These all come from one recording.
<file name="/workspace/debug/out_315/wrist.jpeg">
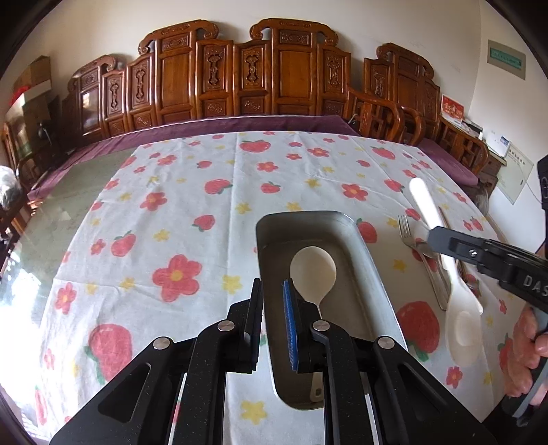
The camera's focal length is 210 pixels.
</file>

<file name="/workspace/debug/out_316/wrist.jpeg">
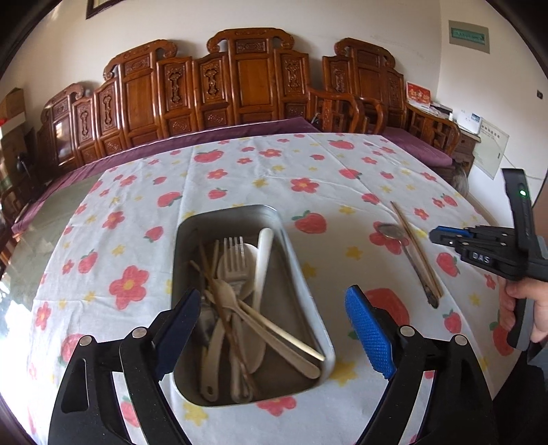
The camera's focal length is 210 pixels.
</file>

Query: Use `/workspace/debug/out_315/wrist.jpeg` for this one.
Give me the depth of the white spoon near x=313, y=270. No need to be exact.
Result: About 24 centimetres from the camera.
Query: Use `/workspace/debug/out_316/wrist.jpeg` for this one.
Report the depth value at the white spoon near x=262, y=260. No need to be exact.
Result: It's about 22 centimetres away.
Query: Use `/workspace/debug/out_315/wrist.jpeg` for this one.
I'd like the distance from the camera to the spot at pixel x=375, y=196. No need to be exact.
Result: Roughly 38 centimetres from the viewpoint.
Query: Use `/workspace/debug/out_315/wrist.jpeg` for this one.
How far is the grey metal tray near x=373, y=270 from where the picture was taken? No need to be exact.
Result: I'd estimate 20 centimetres.
